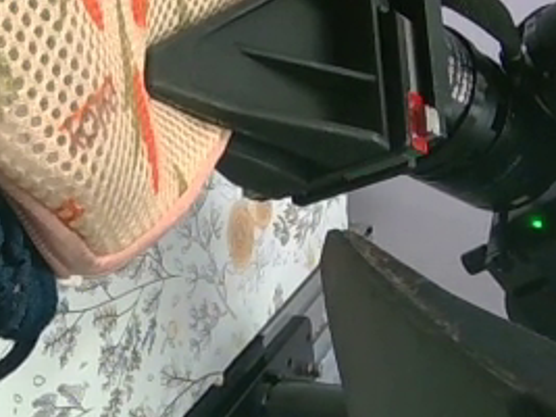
Query: How far from the camera would you say pixel column 265, row 163 is?
Result: approximately 0.258 meters
Query: What is the depth value of pixel column 442, row 111?
Result: approximately 0.262 meters
Query: Range to pixel column 396, row 199?
Result: approximately 0.734 meters
